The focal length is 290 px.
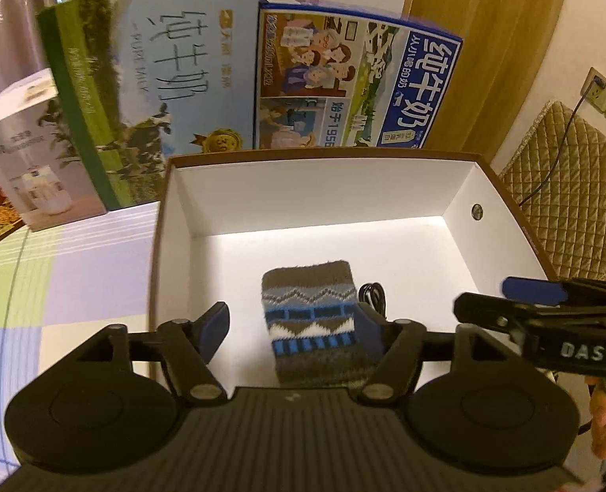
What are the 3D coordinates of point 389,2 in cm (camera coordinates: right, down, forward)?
(15.1, -40.6, 35.1)

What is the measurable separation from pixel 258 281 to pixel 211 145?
0.16 m

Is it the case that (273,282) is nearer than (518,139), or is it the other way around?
(273,282)

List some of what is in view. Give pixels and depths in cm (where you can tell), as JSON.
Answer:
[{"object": "checked tablecloth", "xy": [63, 270], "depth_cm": 26.8}, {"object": "folded knitted sock", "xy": [314, 321], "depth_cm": 26.1}, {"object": "quilted cover", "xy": [568, 191]}]

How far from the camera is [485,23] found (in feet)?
1.17

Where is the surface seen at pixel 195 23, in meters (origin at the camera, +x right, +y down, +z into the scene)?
(-0.091, -0.191, 0.187)

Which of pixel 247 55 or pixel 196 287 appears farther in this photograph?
pixel 196 287

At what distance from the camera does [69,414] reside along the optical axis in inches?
1.59

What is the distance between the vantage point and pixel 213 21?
7.54 inches

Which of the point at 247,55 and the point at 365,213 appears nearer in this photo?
the point at 247,55

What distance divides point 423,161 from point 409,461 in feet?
0.98

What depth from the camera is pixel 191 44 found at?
20.3cm

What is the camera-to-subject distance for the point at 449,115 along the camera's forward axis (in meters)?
0.55

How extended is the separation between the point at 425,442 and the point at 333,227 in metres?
0.31

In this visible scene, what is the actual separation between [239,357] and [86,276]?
202mm

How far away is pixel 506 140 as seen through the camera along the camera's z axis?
2.228ft

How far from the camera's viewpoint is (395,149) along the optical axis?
0.27 m

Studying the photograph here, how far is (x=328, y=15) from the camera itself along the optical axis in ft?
0.81
